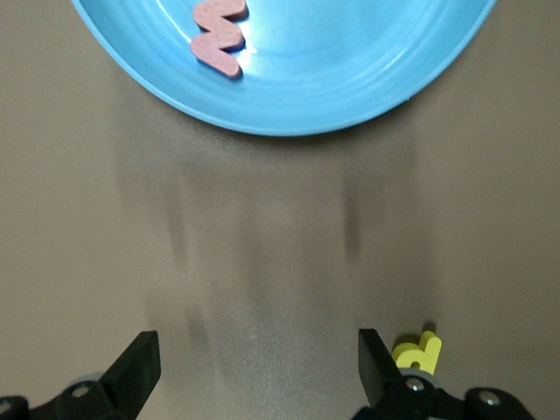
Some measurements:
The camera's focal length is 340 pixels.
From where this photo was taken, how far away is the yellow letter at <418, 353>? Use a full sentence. The distance between the lens and the yellow letter at <418, 353> is 190 mm.
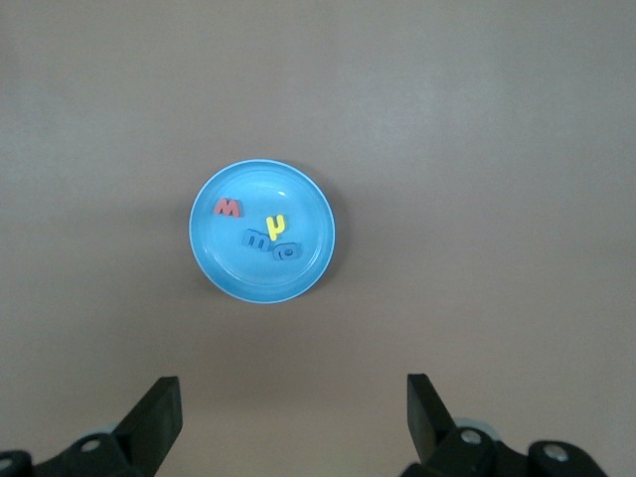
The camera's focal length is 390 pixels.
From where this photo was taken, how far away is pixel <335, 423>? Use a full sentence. The distance between the lens and pixel <335, 423> is 602 mm.
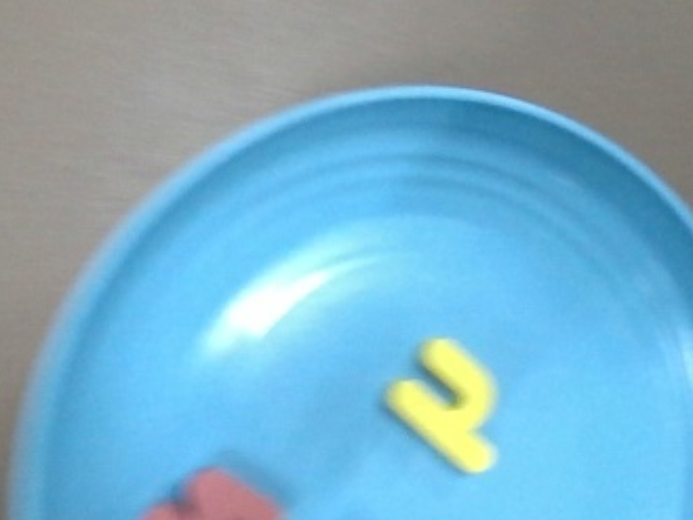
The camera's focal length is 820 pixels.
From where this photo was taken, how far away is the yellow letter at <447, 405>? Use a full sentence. The distance between the lens and the yellow letter at <447, 405> is 219 mm.
